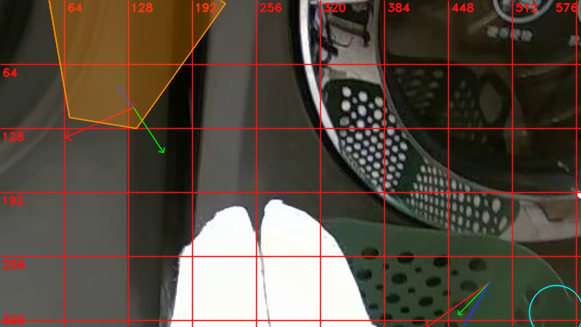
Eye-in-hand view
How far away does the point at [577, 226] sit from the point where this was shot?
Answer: about 80.3 cm
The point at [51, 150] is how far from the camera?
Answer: about 70.3 cm
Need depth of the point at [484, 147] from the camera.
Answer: about 76.0 cm
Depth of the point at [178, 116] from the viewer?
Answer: about 75.0 cm
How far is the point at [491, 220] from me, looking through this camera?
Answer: about 78.6 cm
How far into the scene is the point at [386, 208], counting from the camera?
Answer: about 76.0 cm
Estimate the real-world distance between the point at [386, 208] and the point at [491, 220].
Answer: about 11.7 cm
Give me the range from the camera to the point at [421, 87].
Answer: about 69.8 cm
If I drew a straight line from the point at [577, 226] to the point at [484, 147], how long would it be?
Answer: about 14.5 cm
